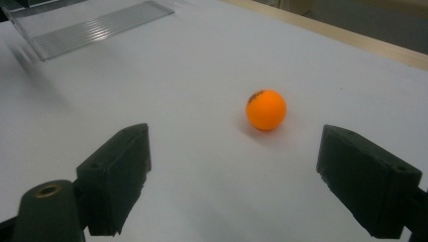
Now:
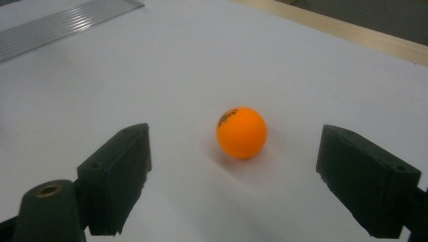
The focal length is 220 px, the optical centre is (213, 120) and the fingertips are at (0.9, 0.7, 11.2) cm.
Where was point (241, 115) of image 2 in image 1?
[267, 95]
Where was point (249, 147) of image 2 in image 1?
[273, 120]
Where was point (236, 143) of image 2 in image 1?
[262, 117]
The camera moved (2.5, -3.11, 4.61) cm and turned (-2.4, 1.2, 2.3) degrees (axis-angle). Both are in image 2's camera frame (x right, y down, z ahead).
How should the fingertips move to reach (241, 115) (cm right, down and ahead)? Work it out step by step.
Same point in image 1: (267, 95)
Lens distortion: small
With the camera's turn undone = (267, 95) rotated by (2.4, -1.2, -2.3) degrees = (261, 84)
Parallax in y = 84 − 115 = -31 px
Pixels from centre = 84 − 120 = -36 px
Depth = (focal length × move down − pixels from centre × move ahead) / parallax = (220 × (-3.11) − (-36) × 4.61) / (-31) = (-684.2 − (-165.96)) / (-31) = -518.24 / (-31) = 16.7 cm
Right of the camera = (x − centre x) × depth / focal length = (241 − 213) × 16.7 / 220 = 2.1 cm
Down from the camera = (y − centre y) × depth / focal length = (115 − 120) × 16.7 / 220 = -0.4 cm
Offset = (right, down, depth) − fingertips = (2.1, -0.4, 16.7) − (0.9, 0.7, 11.2) = (1.2, -1.1, 5.5) cm
Would closing now pinch that exact spot? no
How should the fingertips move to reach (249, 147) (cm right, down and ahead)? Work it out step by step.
Same point in image 1: (273, 120)
Lens distortion: small
With the camera's turn undone = (273, 120) rotated by (2.4, -1.2, -2.3) degrees = (268, 109)
Parallax in y = 109 − 147 = -38 px
Pixels from centre = 109 − 120 = -11 px
Depth = (focal length × move down − pixels from centre × move ahead) / parallax = (220 × (-3.11) − (-11) × 4.61) / (-38) = (-684.2 − (-50.71)) / (-38) = -633.49 / (-38) = 16.7 cm
Right of the camera = (x − centre x) × depth / focal length = (249 − 213) × 16.7 / 220 = 2.7 cm
Down from the camera = (y − centre y) × depth / focal length = (147 − 120) × 16.7 / 220 = 2.0 cm
Offset = (right, down, depth) − fingertips = (2.7, 2.0, 16.7) − (0.9, 0.7, 11.2) = (1.8, 1.3, 5.5) cm
Would closing now pinch that exact spot? no
